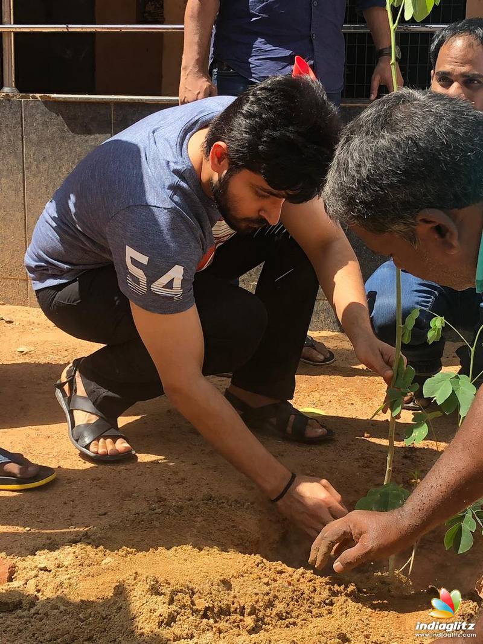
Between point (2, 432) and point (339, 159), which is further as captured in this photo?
point (2, 432)

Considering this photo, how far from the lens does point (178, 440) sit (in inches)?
118

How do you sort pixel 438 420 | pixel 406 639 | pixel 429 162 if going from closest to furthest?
pixel 429 162 → pixel 406 639 → pixel 438 420

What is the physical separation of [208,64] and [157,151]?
1.12 m

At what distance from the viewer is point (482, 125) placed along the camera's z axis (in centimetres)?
157

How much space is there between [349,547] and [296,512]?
0.32 m

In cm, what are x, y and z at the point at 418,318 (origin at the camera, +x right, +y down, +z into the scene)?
(71, -1, 317)

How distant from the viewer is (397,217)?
1598 mm

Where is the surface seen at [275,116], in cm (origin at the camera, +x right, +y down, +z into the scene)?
(9, -56, 213)

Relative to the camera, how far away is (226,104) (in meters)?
2.57

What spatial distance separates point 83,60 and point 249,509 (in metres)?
7.98

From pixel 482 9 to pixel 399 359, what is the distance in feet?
9.98

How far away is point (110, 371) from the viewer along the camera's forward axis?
2.88 metres

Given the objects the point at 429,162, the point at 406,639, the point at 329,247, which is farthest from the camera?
the point at 329,247

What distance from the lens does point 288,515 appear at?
94.0 inches

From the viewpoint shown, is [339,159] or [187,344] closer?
[339,159]

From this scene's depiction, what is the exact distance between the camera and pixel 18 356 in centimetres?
396

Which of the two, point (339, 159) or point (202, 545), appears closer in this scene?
point (339, 159)

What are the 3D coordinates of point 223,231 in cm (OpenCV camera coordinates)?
(-6, -31, 270)

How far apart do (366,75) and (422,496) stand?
4750 millimetres

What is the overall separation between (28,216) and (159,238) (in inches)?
103

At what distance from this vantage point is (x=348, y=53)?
230 inches

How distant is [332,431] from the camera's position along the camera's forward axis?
3074 millimetres
